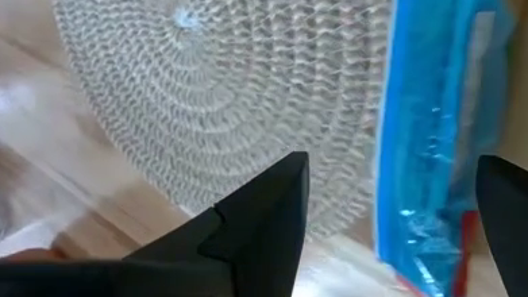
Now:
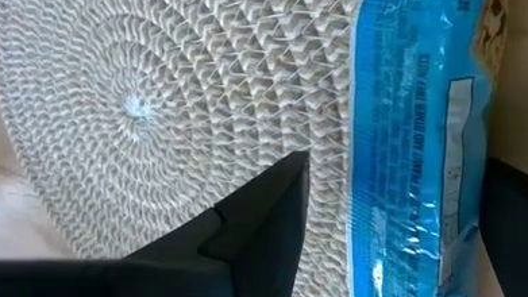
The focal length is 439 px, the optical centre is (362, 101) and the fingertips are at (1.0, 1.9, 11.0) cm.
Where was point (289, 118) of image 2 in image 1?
[325, 44]
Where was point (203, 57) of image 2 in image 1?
out of view
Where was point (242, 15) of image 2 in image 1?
out of view
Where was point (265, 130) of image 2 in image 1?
[301, 52]
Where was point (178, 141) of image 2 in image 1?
[220, 53]
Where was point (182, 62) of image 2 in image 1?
out of view
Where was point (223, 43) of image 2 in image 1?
out of view
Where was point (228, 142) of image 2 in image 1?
[267, 59]
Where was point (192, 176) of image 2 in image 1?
[229, 85]
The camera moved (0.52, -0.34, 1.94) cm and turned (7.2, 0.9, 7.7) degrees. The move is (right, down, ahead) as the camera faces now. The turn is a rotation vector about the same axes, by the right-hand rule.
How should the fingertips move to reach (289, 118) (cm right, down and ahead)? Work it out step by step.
Match in image 1: (325, 44)
Lens distortion: small
With the camera's turn undone = (325, 44) rotated by (-7.2, -0.9, -7.7) degrees = (315, 105)
Shift in x = 315 - 289 = 26 px
Pixels from centre = 315 - 362 = -47 px
Depth = (focal length · move right - pixels from centre · move ahead) / shift = (439 · 0.52 - (-47) · 1.94) / 26 = (228.28 - (-91.18)) / 26 = 319.46 / 26 = 12.3 cm
Right of the camera = (x - centre x) · depth / focal length = (289 - 362) · 12.3 / 439 = -2.0 cm
Down from the camera = (y - centre y) · depth / focal length = (118 - 101) · 12.3 / 439 = 0.5 cm
Offset = (right, down, depth) - fingertips = (-2.0, 0.5, 12.3) - (1.0, 1.9, 11.0) = (-3.0, -1.4, 1.3) cm
Between the fingers? no
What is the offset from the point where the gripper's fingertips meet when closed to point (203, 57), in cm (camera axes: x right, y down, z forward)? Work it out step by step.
Match in image 1: out of view, so can't triangulate
Estimated depth ≈ 13.6 cm
Right of the camera = (x - centre x) · depth / focal length = (203 - 362) · 13.6 / 439 = -4.9 cm
Down from the camera = (y - centre y) · depth / focal length = (57 - 101) · 13.6 / 439 = -1.4 cm
Offset = (right, down, depth) - fingertips = (-4.9, -1.4, 13.6) - (1.0, 1.9, 11.0) = (-5.9, -3.3, 2.6) cm
Between the fingers? no
